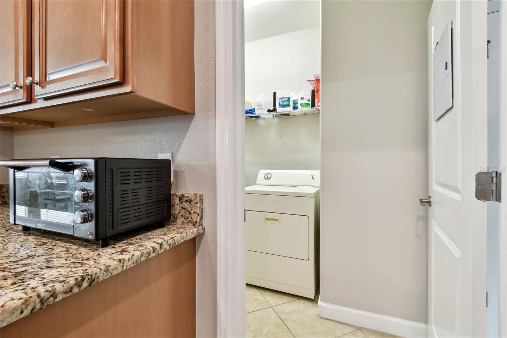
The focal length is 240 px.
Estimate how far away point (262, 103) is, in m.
2.479
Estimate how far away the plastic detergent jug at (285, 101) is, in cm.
238.7
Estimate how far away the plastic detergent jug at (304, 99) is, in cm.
231.2
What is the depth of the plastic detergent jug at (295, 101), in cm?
235.2
